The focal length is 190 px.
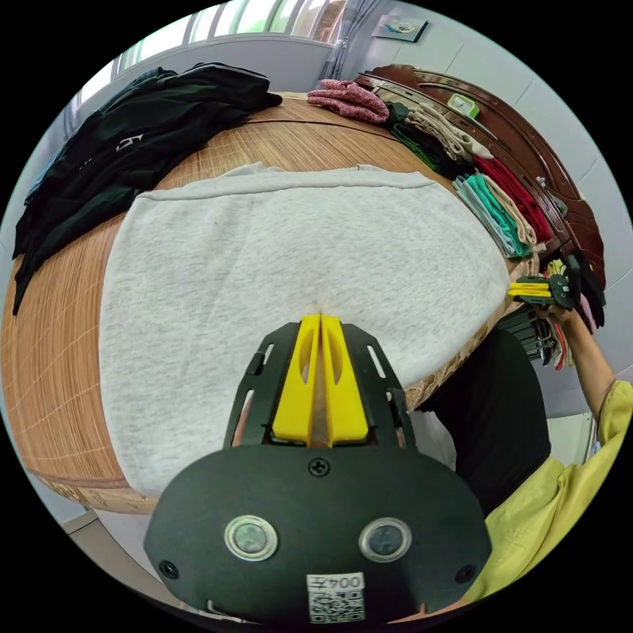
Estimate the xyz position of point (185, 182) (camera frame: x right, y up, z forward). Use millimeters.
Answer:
(-305, 322, 291)

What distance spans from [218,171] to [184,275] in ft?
1.100

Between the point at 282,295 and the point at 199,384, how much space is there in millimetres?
133

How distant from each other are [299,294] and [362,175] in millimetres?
392

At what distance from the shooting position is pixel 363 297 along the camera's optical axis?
0.231m

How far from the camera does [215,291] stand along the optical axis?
19.8 centimetres

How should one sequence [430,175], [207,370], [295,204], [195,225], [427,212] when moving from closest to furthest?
1. [207,370]
2. [195,225]
3. [295,204]
4. [427,212]
5. [430,175]

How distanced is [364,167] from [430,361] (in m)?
0.513

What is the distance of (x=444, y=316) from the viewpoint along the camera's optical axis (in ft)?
0.832

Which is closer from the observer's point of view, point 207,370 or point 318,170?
point 207,370

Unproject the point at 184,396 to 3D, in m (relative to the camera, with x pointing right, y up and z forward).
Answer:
(-0.134, -0.075, 0.151)

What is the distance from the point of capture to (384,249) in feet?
0.883

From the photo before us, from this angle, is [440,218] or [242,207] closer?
[242,207]

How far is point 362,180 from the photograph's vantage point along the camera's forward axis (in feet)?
1.181

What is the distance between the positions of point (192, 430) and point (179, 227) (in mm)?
260

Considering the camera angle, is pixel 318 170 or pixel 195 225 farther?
pixel 318 170

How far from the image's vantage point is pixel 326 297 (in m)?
0.221

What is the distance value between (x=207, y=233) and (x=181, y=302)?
0.109 m

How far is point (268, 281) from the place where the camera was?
0.215 meters

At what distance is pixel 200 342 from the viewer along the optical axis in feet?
0.574

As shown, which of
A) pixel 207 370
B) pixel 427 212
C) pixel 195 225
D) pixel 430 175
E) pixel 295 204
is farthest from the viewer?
pixel 430 175

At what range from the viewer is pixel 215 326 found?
0.185m

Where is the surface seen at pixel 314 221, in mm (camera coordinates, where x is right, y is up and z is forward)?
(-4, 153, 260)
